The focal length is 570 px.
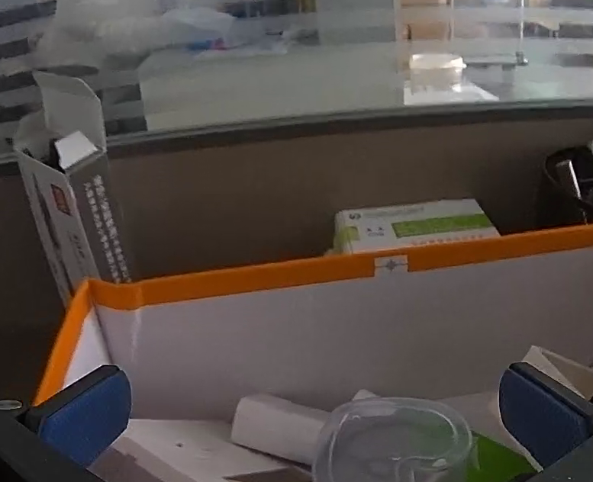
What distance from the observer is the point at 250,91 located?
32.5cm

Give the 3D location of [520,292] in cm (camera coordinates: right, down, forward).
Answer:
(10.9, 2.5, 26.1)

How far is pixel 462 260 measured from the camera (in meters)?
0.25

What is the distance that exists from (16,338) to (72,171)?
184mm

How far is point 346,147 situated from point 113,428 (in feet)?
0.80

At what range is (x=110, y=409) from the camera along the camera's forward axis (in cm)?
12.7

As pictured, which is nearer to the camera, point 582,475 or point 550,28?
point 582,475

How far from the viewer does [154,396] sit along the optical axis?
0.907 ft

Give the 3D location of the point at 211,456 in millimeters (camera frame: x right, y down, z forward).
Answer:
(-37, 91, 228)

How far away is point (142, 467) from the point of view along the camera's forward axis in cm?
20.8

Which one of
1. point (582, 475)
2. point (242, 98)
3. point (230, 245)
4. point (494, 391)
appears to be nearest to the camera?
point (582, 475)

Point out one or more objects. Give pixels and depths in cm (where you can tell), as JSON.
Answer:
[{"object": "clear cup", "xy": [392, 449]}, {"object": "orange-rimmed box", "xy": [239, 280], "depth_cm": 24.8}, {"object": "person", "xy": [109, 3], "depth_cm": 29.2}]

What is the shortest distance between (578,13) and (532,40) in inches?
1.51

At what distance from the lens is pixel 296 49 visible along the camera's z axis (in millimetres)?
314

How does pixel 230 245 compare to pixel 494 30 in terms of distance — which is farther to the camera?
pixel 230 245

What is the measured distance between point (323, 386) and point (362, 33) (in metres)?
0.20

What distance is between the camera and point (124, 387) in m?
0.14

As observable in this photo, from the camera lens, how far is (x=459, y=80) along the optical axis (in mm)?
328
